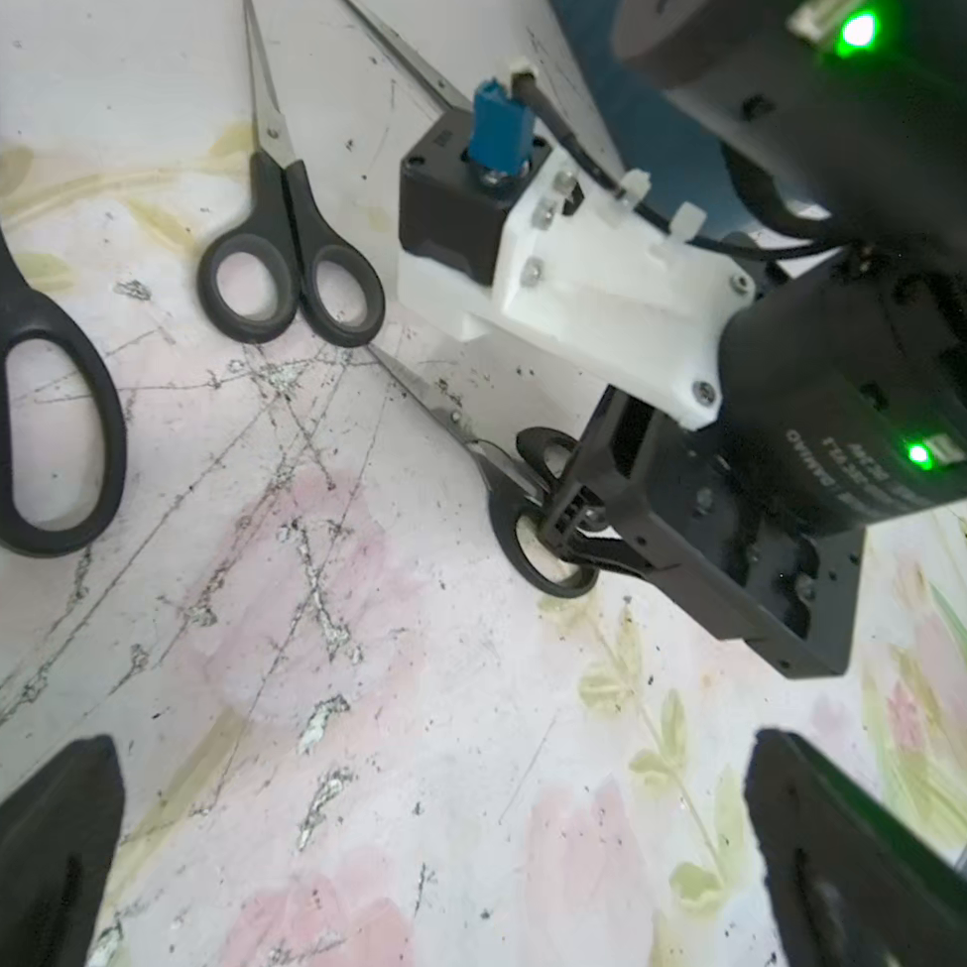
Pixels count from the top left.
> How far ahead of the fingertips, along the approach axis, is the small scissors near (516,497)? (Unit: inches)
5.6 in
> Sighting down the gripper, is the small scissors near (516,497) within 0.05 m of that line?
nope
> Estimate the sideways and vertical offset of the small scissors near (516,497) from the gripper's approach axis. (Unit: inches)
right 1.2 in, then down 2.2 in
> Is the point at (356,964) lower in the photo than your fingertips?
yep
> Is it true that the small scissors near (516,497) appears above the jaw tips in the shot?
yep
